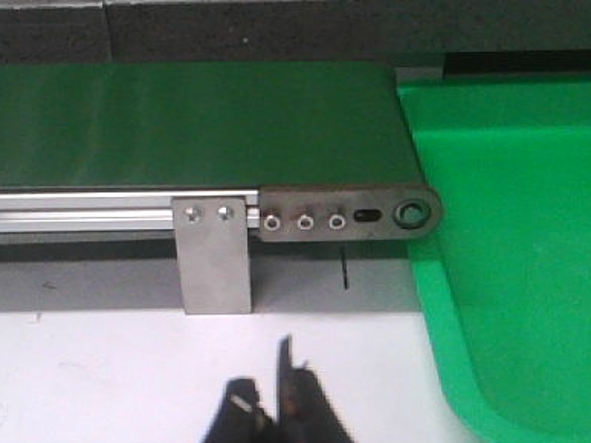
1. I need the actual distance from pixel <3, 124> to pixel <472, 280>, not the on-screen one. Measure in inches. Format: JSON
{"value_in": 10.0}
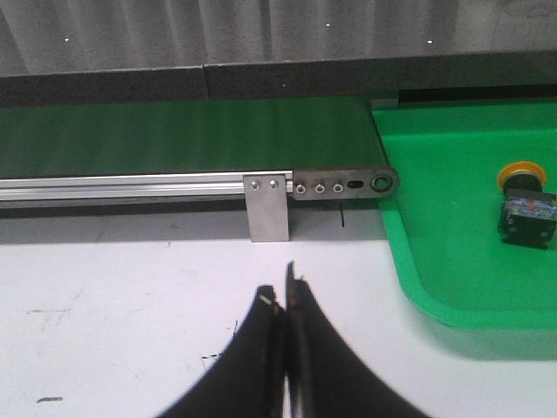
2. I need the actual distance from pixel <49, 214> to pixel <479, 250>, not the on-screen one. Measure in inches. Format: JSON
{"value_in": 15.4}
